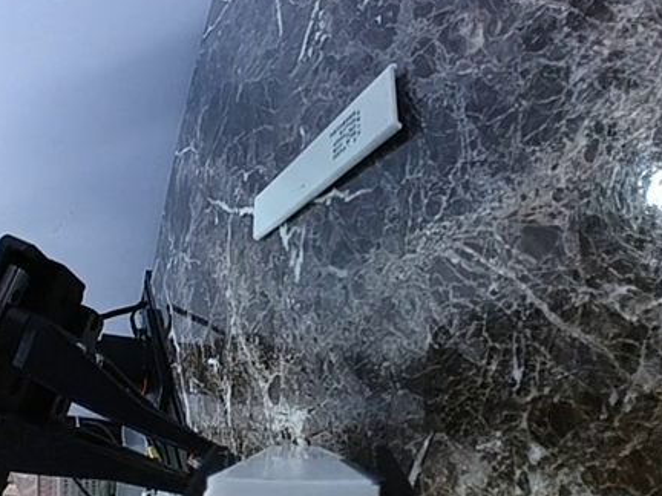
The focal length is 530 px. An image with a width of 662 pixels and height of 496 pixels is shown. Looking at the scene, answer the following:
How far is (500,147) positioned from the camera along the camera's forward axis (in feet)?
0.467

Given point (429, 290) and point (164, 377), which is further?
point (164, 377)

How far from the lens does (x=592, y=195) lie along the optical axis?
0.368 feet

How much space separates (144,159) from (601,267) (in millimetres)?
690

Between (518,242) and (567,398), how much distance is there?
43mm

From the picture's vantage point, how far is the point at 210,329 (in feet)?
1.282

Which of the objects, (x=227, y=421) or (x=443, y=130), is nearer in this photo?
(x=443, y=130)

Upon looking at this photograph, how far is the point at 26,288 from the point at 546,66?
19.0 cm

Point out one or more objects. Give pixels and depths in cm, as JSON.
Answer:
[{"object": "thin flat white strip", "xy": [328, 153], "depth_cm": 23.2}]

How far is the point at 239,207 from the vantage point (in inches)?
14.36

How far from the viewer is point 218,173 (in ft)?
1.419

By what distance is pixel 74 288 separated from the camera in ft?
0.656

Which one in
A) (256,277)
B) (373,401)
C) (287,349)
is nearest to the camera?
(373,401)

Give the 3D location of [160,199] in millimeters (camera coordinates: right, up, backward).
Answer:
(-246, 68, -728)

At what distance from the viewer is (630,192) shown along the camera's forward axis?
0.336 ft

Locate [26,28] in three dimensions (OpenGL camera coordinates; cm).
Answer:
(-41.7, 29.7, -59.2)

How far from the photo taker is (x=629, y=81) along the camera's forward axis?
104mm
